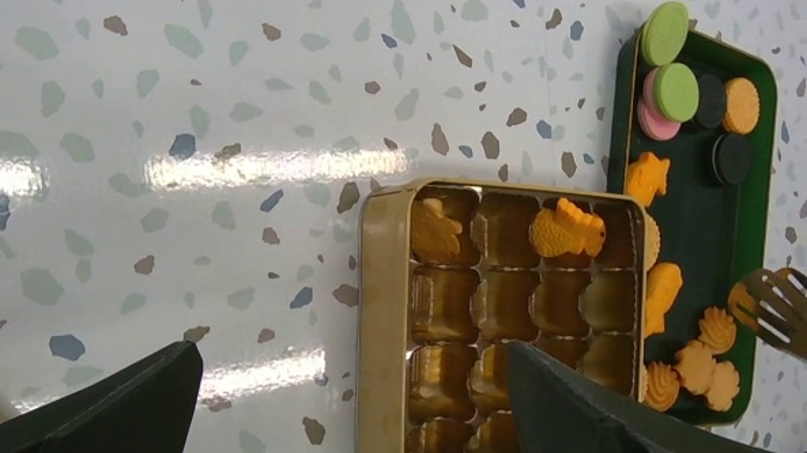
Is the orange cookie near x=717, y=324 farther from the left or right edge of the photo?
Left
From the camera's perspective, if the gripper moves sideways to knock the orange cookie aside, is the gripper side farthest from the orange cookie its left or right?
Left
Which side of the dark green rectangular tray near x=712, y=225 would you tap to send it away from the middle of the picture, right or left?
Left
